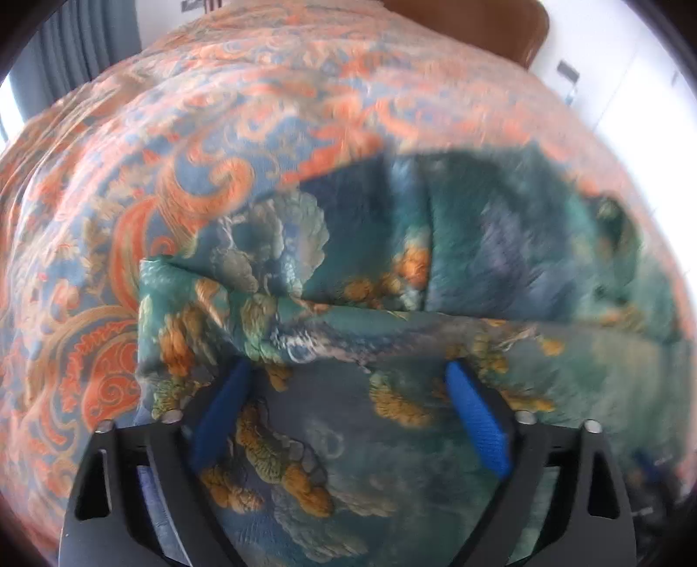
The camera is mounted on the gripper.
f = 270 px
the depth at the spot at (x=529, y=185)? The z-distance from the camera to the spot at (x=529, y=185) is 125 millimetres.
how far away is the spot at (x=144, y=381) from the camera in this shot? Along the camera's viewing axis, the spot at (x=144, y=381) is 76 millimetres out.
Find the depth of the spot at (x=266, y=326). In this image, the depth of the spot at (x=266, y=326) is roughly 91 millimetres.
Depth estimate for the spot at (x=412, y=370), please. From the viewpoint of this photo, the spot at (x=412, y=370) is 93 millimetres away.
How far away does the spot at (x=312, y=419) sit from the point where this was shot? The distance between the camera and the spot at (x=312, y=419) comes out to 87 millimetres.
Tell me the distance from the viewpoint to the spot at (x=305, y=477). The camera sees the spot at (x=305, y=477) at a depth of 75 millimetres.
